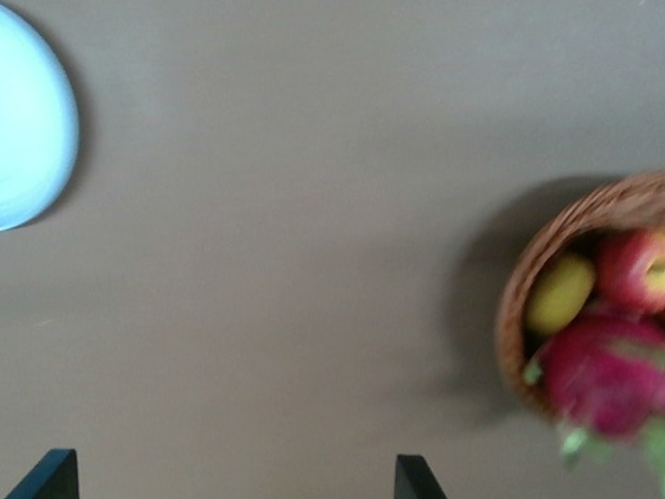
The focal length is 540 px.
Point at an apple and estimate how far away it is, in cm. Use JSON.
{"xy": [644, 264], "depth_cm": 42.8}
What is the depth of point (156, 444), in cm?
57.6
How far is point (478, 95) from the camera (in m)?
0.460
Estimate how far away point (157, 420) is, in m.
0.567
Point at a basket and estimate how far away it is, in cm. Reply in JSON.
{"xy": [660, 198], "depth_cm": 44.3}
